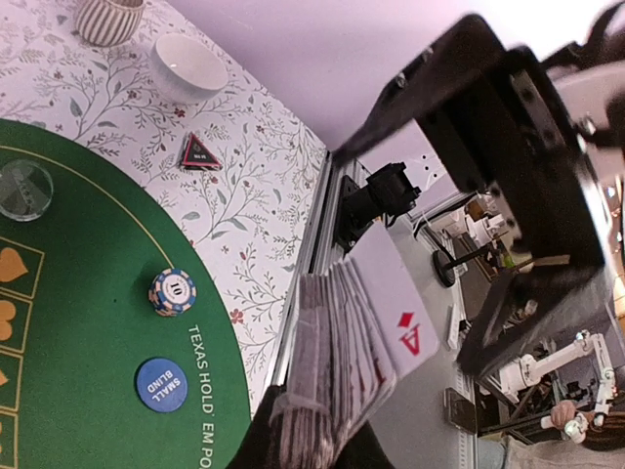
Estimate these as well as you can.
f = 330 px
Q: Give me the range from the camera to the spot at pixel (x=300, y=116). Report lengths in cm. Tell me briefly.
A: The camera sees the spot at pixel (x=300, y=116) at a depth of 74.6 cm.
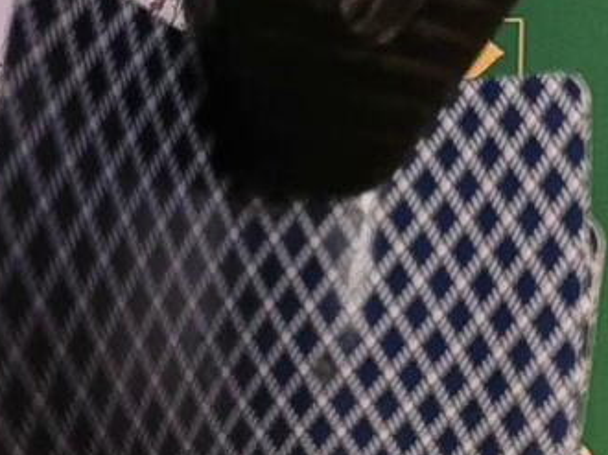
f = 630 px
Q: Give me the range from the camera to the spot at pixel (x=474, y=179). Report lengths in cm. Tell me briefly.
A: The camera sees the spot at pixel (x=474, y=179) at a depth of 5.2 cm.
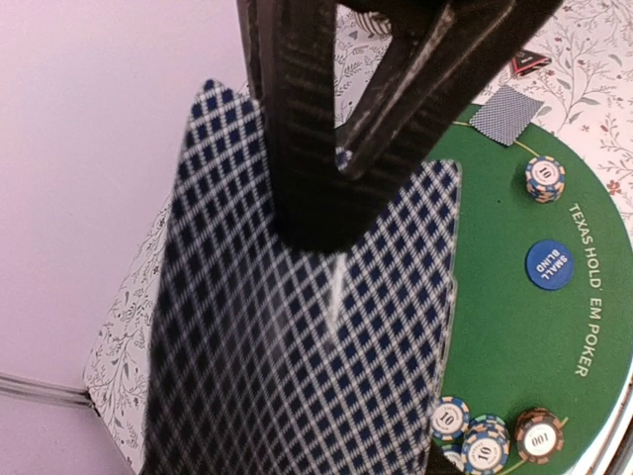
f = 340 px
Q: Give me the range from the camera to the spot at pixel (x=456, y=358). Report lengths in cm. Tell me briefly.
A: The camera sees the spot at pixel (x=456, y=358) at a depth of 27.3 cm.
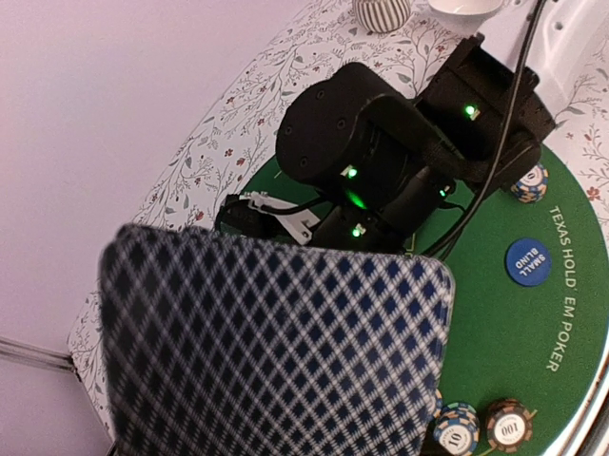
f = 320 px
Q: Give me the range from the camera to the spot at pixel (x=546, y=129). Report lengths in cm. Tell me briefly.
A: The camera sees the spot at pixel (x=546, y=129) at a depth of 15.7 cm.
